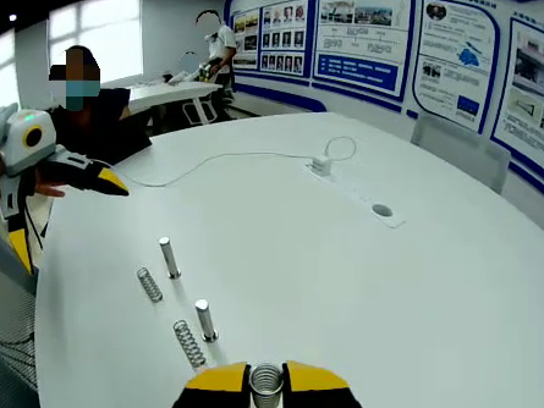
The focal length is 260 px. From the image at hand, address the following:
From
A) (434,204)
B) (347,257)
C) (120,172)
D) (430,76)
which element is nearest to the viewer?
(347,257)

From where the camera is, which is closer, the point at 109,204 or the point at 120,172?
the point at 109,204

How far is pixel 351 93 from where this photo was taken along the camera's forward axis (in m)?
2.39

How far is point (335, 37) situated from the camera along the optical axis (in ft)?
7.39

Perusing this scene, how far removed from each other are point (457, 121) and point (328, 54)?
5.037 feet

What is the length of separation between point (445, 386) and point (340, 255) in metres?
0.23

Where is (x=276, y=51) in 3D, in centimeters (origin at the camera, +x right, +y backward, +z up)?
(7.2, -310.8, 210.9)

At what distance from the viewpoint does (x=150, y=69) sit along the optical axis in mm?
3676

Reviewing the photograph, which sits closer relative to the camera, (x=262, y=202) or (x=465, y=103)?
(x=262, y=202)

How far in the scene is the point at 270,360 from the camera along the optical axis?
21.4cm

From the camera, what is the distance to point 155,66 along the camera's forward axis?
12.149 ft

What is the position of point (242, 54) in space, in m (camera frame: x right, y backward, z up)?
(-0.471, -3.797, 2.540)

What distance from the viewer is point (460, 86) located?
1418 mm

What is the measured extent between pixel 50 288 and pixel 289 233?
374 mm

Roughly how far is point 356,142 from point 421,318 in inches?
25.91

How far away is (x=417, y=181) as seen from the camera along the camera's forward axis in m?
0.60

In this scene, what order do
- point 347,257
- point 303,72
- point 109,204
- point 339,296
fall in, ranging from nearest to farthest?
1. point 339,296
2. point 347,257
3. point 109,204
4. point 303,72

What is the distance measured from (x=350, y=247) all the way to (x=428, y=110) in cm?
200.8

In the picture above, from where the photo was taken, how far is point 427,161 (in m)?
0.75

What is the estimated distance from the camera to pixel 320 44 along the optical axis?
245.2cm

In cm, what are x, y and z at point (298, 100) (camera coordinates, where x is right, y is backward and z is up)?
(34.0, -310.5, 132.9)

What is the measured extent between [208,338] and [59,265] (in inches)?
11.06

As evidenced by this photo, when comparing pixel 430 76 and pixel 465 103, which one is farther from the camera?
pixel 430 76
